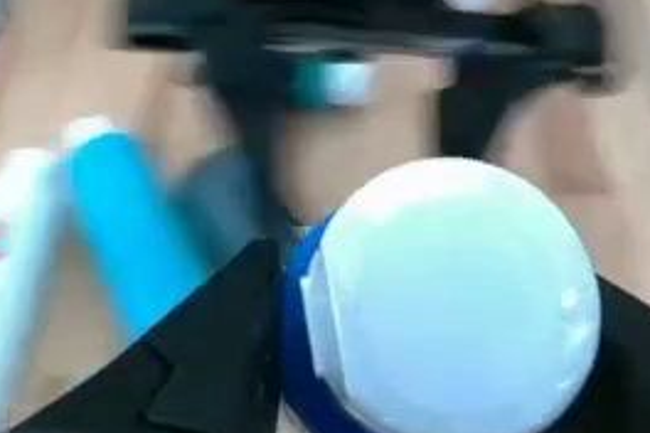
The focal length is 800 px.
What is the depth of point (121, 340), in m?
0.41
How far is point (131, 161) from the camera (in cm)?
43.3
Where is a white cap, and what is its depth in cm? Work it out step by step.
Pixel: (449, 281)
Opposite edges: (350, 411), (553, 207)
Size in pixels = √((553 − 350)² + (411 − 207)²) = 288 px
True size ≈ 2.6 cm
Distance from the camera = focal length × true size ÷ size in pixels = 800 × 2.6 ÷ 288 = 7.2 cm
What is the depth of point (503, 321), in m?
0.07
